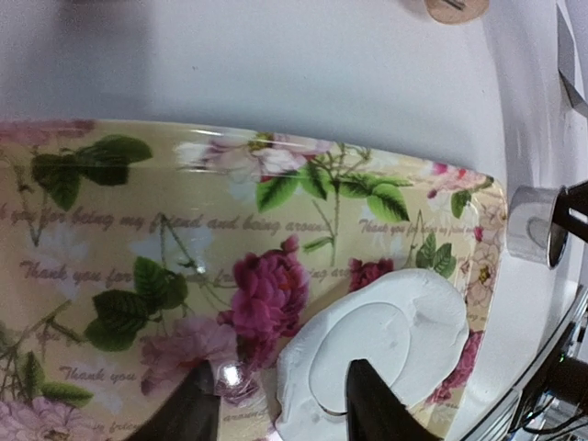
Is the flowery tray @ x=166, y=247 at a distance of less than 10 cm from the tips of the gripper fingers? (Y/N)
Y
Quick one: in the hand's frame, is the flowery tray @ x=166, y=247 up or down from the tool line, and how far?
up by 4.1 cm
